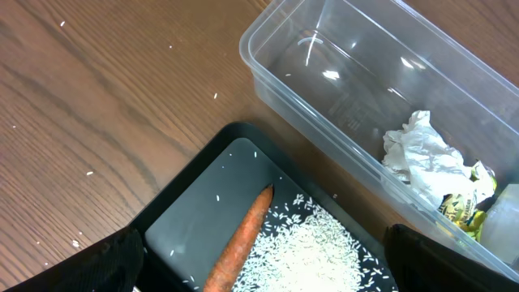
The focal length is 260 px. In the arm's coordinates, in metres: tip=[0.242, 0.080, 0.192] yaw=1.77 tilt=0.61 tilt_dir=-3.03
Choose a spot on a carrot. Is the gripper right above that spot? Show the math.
Carrot: at (228, 267)
Where the gripper would land: (249, 205)
Gap right in the picture: about -0.020 m
Gap up in the picture: about -0.060 m
Picture right, in the arm's axes = (cos(yaw), sin(yaw)) = (cos(1.77), sin(1.77)) = (-0.198, 0.980)
Picture up, in the arm's axes = (-sin(yaw), cos(yaw)) = (-0.980, -0.198)
Move = gap right * picture right + gap up * picture up = -0.020 * (-0.198, 0.980) + (-0.060) * (-0.980, -0.198) = (0.063, -0.008) m
Goal = tip + move = (0.242, 0.080) + (0.063, -0.008) = (0.305, 0.072) m
Length of the move = sqrt(0.063^2 + (-0.008)^2) = 0.064 m
Lined up (within 0.02 m)? 0.064 >= 0.02, so no
